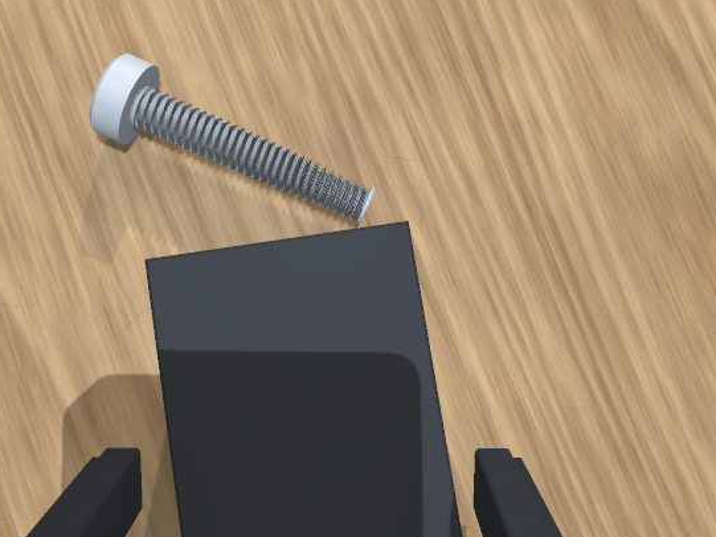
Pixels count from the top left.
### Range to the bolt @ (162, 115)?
Approximately 251 millimeters

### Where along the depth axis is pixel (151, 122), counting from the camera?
Approximately 252 millimeters

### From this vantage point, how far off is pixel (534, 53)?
Approximately 290 millimeters

